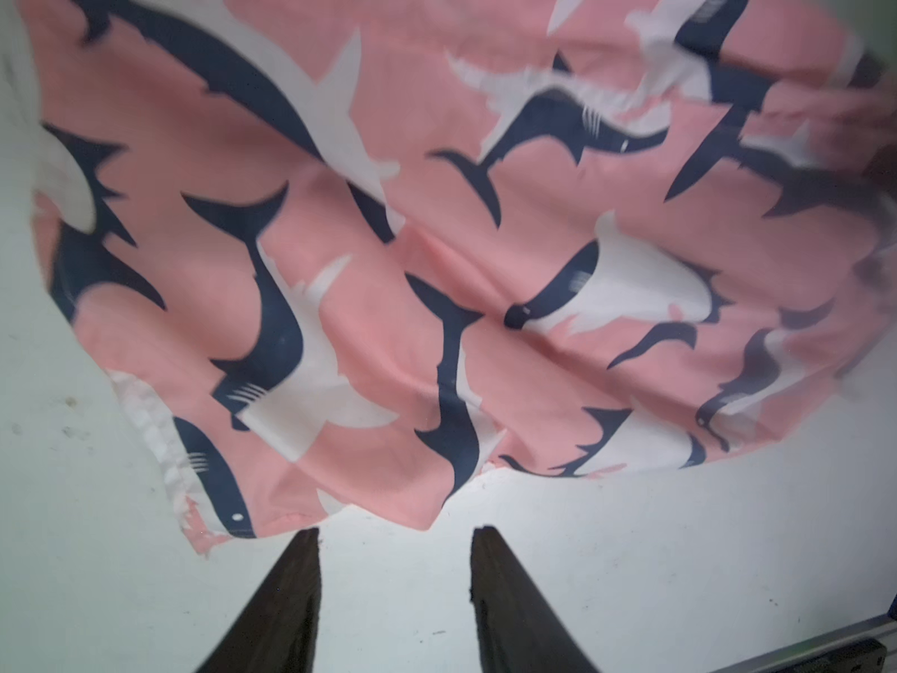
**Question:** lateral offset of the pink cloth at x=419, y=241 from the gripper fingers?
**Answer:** 0.4 inches to the right, roughly.

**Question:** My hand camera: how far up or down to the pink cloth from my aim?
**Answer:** 1.5 inches up in the tool frame.

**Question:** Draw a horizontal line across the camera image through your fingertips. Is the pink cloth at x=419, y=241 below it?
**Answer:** No.

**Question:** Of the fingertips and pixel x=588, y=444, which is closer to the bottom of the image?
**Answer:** The fingertips are nearer the bottom of the image than pixel x=588, y=444.

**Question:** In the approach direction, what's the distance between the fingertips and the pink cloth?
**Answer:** Estimated 5.5 inches.

